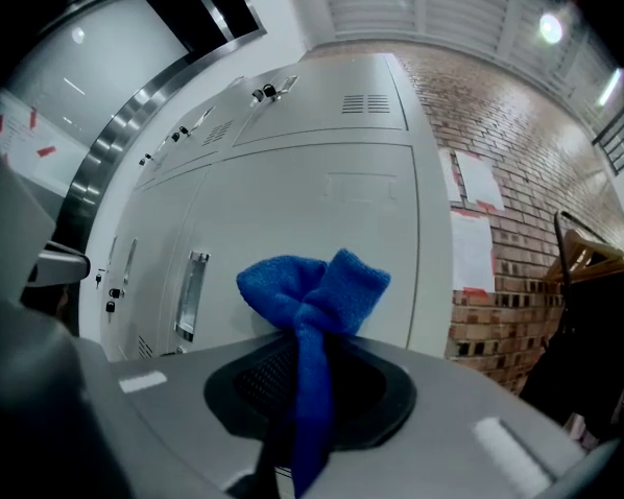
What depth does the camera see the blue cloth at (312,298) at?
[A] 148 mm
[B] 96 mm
B
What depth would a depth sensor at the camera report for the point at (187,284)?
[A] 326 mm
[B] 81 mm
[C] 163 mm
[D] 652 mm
C
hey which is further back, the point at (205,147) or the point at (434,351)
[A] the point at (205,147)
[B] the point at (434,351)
A
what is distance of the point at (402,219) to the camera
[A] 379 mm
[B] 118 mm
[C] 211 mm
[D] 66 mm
B
